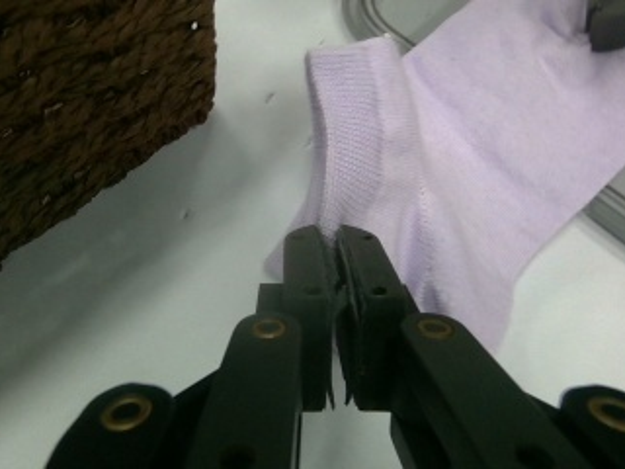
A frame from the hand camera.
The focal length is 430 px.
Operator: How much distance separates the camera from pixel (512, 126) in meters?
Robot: around 0.157 metres
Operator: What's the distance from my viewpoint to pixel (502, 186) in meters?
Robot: around 0.149 metres
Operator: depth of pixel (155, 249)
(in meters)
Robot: around 0.126 metres
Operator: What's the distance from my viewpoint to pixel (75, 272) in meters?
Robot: around 0.118 metres
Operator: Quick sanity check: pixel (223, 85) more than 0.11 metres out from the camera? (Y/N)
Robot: Y
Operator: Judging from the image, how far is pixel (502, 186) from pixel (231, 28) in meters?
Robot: around 0.116 metres
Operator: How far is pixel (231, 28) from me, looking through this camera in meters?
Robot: around 0.161 metres
